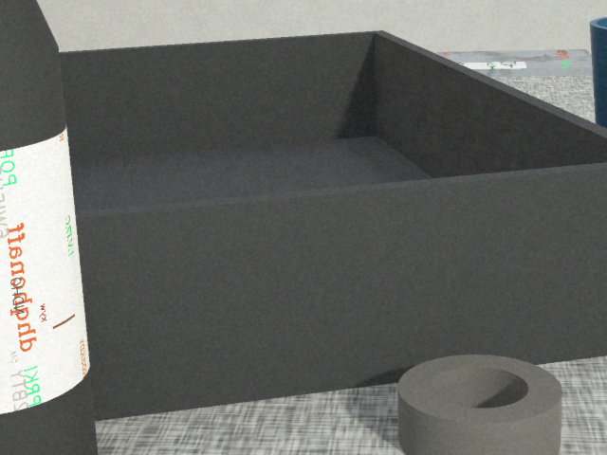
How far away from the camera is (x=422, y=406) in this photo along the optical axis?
376 millimetres

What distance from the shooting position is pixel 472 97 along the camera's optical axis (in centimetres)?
62.8

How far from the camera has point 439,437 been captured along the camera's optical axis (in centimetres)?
37.0

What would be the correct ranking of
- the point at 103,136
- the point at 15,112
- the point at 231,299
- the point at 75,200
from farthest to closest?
the point at 103,136
the point at 75,200
the point at 231,299
the point at 15,112

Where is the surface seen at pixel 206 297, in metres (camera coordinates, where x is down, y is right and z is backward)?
(0.024, -0.034, -0.413)

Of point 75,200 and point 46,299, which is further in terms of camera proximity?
point 75,200

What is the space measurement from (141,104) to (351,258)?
15.52 inches

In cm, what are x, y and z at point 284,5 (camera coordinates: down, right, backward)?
(-59.6, -5.2, -316.2)

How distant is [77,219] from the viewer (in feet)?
1.298

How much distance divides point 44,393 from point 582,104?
2.175 ft

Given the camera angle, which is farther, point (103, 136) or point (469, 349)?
point (103, 136)

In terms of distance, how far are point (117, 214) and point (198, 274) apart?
0.036 metres

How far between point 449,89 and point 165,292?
30.3 cm

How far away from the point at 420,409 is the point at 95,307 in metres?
0.117

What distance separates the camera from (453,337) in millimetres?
439

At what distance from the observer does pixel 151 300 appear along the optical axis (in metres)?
0.409

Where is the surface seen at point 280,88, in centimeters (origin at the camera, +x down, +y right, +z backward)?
(-9.4, -1.6, -80.1)

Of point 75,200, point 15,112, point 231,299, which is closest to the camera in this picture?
point 15,112

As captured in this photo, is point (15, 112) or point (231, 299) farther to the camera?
point (231, 299)

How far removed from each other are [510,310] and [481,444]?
0.285ft

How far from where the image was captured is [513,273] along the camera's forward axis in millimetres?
437

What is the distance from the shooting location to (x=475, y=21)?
318.7 centimetres

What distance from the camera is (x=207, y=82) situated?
0.789 meters
